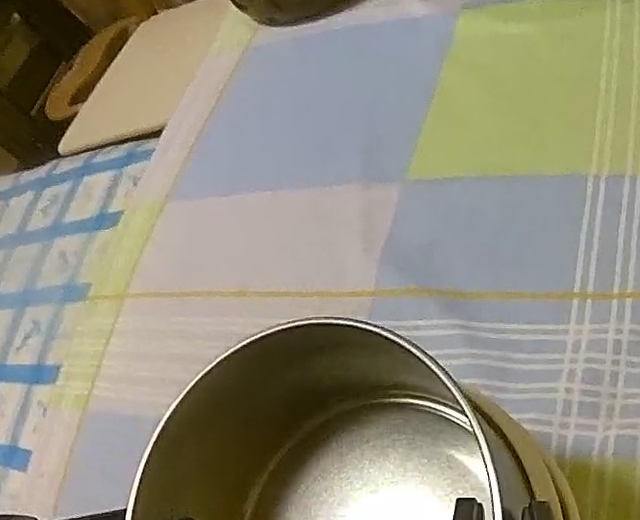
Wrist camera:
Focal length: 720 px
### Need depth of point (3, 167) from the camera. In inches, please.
77.2 in

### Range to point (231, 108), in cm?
51.2 cm

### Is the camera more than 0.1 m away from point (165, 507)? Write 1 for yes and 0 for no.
1

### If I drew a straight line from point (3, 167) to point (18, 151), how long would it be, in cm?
7.0 cm

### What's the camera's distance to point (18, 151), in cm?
200.2 cm

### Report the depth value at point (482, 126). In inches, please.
15.4 in

